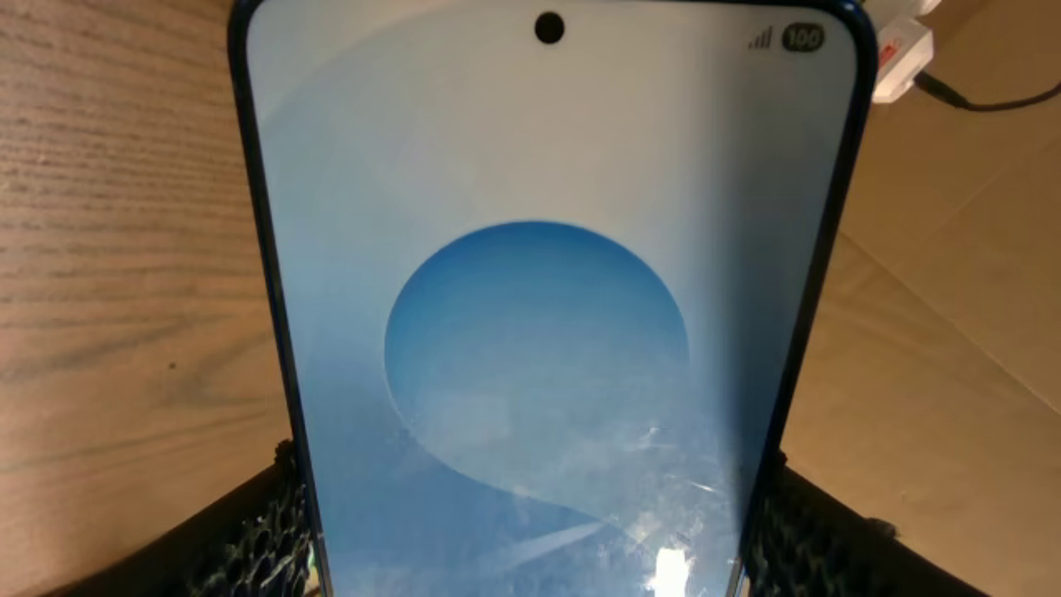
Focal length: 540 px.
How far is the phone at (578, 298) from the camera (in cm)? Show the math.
Physical size ≈ 7.6 cm
Endpoints: (271, 298), (816, 298)
Size in pixels = 816 − 271 = 545 px
Depth = focal length × physical size / size in pixels = 540 × 7.6 / 545 = 7.5 cm
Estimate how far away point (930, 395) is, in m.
0.738
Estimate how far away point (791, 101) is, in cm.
6.4
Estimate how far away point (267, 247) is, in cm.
7.3
